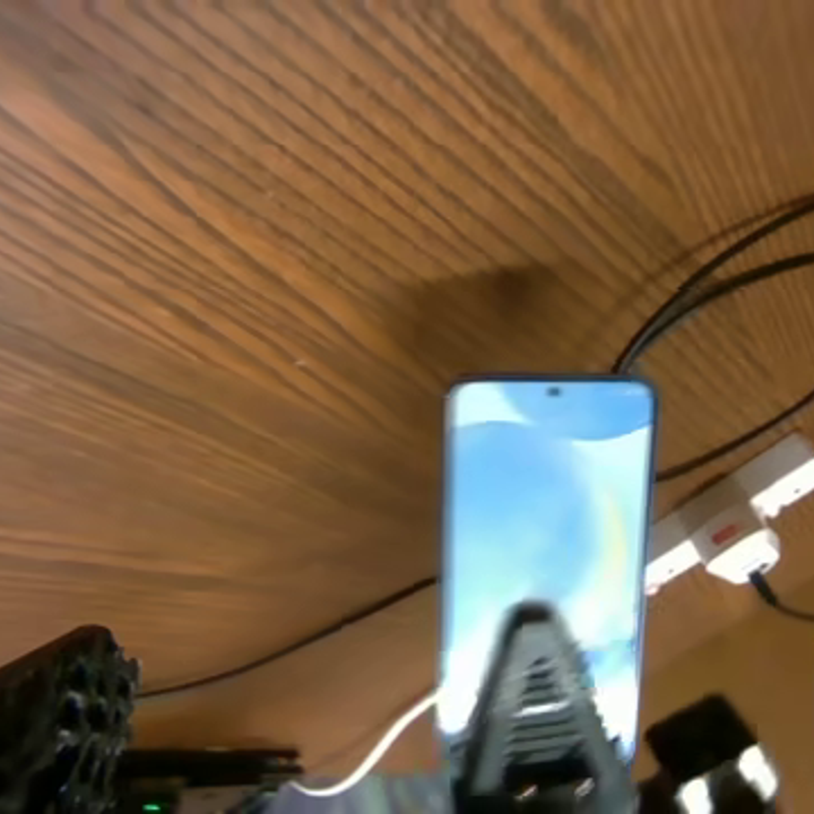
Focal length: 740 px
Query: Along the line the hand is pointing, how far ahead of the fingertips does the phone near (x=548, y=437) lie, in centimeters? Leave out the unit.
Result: 15.4
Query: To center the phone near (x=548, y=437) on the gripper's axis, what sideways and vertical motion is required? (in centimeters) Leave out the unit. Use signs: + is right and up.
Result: 2.1, -4.9
